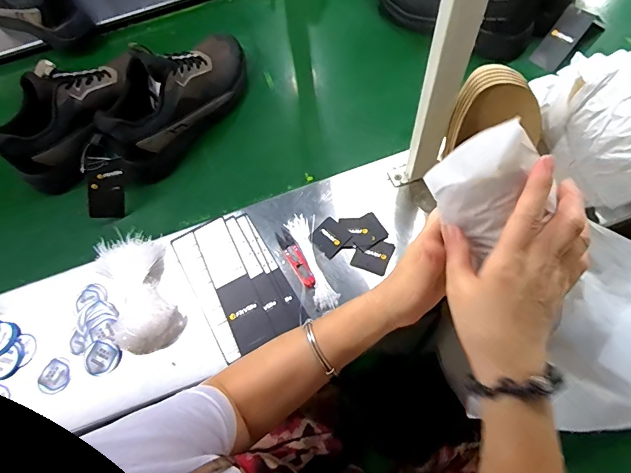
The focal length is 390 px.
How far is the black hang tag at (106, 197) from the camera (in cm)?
64.0
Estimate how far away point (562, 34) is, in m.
0.71
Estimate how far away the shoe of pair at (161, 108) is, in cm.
67.4
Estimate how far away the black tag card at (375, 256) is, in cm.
57.2
